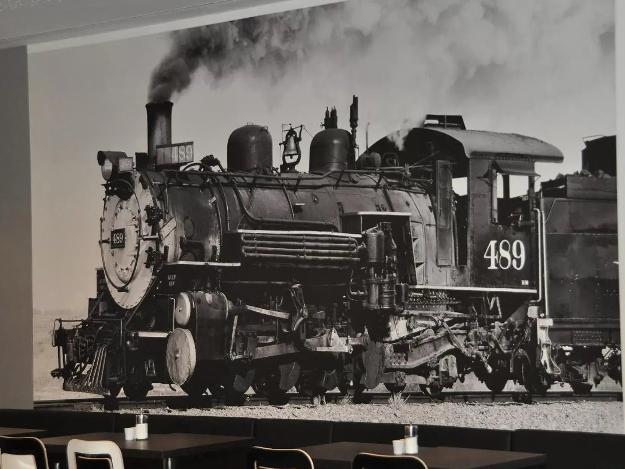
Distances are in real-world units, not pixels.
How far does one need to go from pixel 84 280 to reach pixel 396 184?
270 cm

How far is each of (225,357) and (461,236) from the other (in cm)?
189

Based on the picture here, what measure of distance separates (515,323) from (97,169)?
352 centimetres

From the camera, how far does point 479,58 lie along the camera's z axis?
596cm

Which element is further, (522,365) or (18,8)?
(18,8)

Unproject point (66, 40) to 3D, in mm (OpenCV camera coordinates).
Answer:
(-1955, -1541, 7715)

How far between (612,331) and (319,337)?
6.46 feet

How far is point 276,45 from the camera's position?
6.77 metres

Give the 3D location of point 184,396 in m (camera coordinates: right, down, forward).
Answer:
(-0.92, 1.17, 6.92)

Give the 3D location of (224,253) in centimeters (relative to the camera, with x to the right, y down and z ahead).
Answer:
(-62, 14, 678)

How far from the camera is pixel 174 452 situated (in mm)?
5444

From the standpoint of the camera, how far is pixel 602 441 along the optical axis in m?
5.12

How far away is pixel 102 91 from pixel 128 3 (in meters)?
0.99

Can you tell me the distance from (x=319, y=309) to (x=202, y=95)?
1.83 meters

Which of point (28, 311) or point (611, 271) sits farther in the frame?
point (28, 311)

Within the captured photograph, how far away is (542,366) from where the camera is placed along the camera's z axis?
5640mm

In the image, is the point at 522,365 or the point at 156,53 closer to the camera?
the point at 522,365

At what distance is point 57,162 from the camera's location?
767 cm

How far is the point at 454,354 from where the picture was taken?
596cm

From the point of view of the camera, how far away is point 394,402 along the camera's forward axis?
6.14 m

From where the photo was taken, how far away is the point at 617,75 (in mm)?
5428
